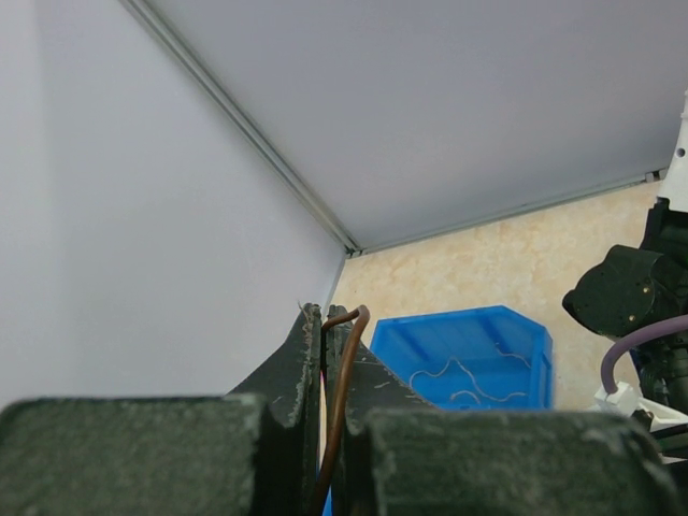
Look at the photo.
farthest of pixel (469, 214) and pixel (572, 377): pixel (469, 214)
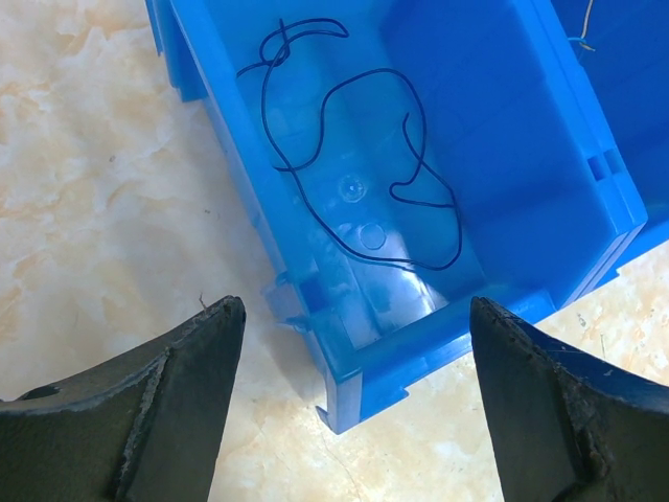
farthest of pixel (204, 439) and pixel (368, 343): pixel (368, 343)
